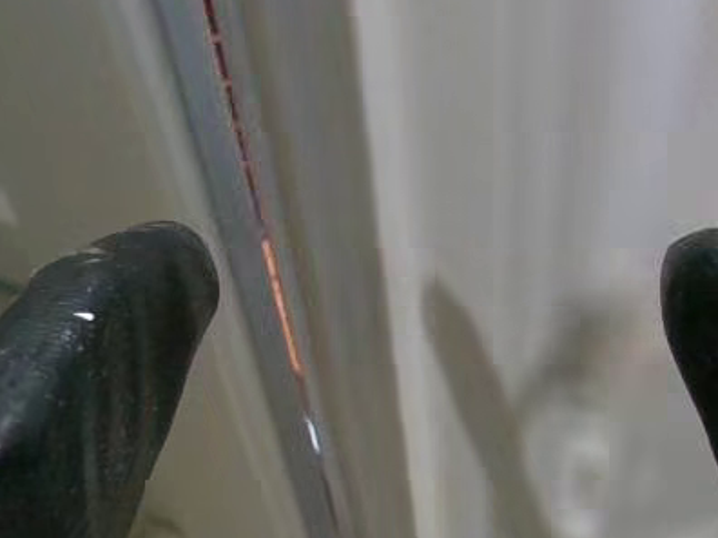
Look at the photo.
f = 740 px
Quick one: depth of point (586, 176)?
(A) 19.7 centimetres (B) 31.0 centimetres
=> (A) 19.7 centimetres
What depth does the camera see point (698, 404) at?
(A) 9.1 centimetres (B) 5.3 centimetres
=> (A) 9.1 centimetres
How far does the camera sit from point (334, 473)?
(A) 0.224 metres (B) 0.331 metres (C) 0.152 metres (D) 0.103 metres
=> (B) 0.331 metres
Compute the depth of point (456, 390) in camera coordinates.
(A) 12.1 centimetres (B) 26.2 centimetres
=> (B) 26.2 centimetres
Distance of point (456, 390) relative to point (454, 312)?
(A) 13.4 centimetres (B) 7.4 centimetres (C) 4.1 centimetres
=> (C) 4.1 centimetres
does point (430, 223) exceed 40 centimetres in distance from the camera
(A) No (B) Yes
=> (A) No
